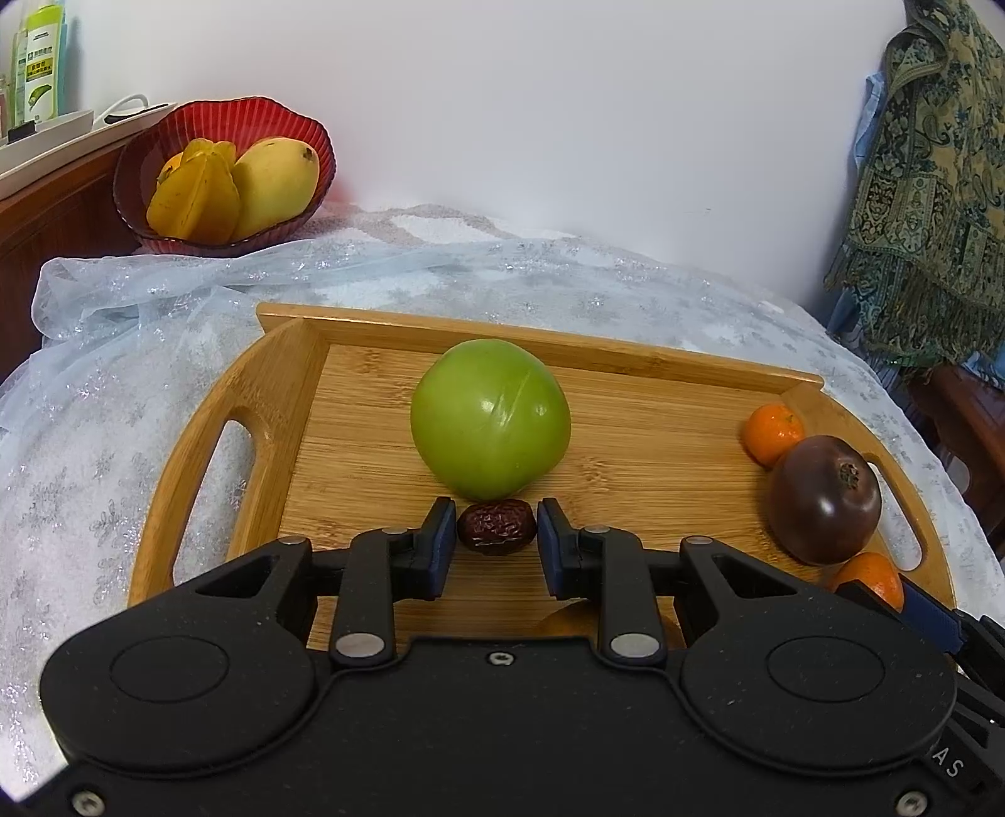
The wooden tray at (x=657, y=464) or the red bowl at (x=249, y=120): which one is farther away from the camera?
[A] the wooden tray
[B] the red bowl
[B] the red bowl
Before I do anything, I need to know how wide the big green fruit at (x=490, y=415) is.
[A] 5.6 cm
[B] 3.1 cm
[A] 5.6 cm
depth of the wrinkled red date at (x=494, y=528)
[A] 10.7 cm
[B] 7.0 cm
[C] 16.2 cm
[C] 16.2 cm
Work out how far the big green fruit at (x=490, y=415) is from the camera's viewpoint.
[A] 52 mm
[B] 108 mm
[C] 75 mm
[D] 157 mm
[D] 157 mm
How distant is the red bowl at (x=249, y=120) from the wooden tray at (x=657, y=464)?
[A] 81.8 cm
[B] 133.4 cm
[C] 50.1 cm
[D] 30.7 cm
[C] 50.1 cm
